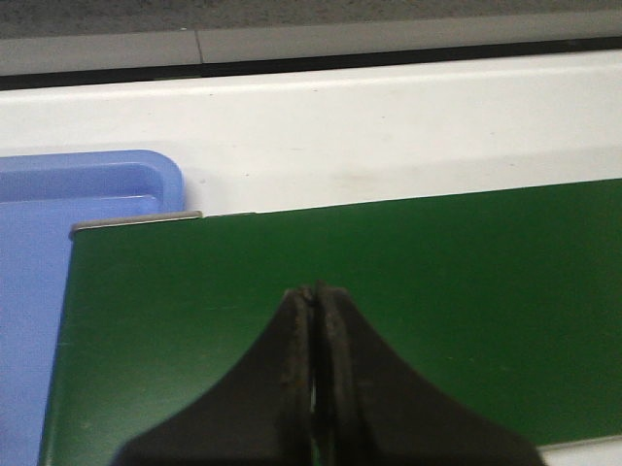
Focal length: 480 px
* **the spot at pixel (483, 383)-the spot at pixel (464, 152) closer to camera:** spot at pixel (483, 383)
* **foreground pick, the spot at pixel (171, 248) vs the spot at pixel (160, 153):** spot at pixel (171, 248)
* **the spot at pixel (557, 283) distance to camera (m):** 0.276
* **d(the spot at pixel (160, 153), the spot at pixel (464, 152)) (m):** 0.252
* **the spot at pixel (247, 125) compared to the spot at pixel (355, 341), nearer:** spot at pixel (355, 341)
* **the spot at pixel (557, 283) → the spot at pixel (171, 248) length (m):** 0.225
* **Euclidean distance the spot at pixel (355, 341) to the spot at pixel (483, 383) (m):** 0.193
